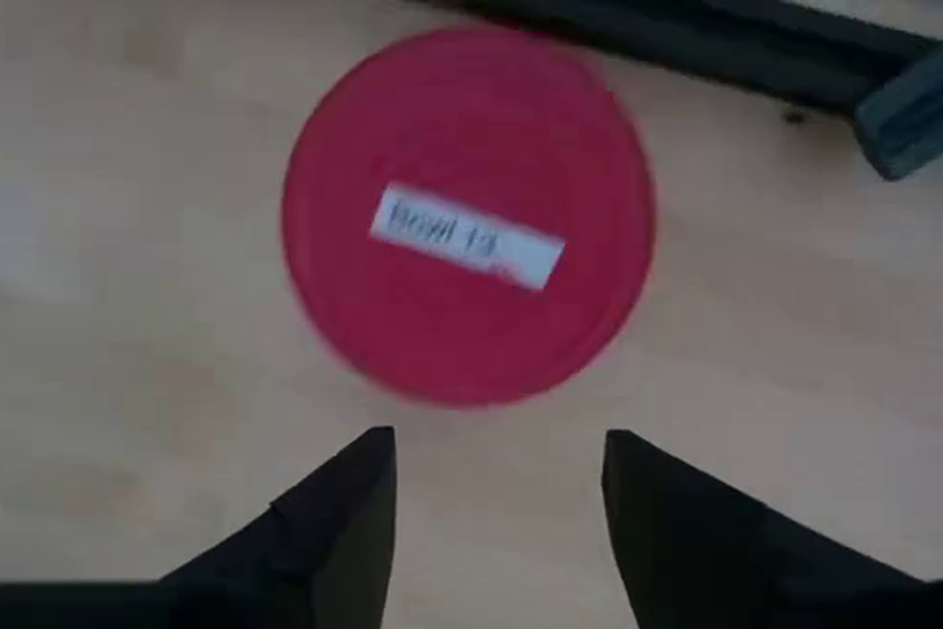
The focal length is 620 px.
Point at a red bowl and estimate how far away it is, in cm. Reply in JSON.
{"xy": [468, 232], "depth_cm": 16.0}
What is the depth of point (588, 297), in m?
0.16
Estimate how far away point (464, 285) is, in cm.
16.4
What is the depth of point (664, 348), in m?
0.21
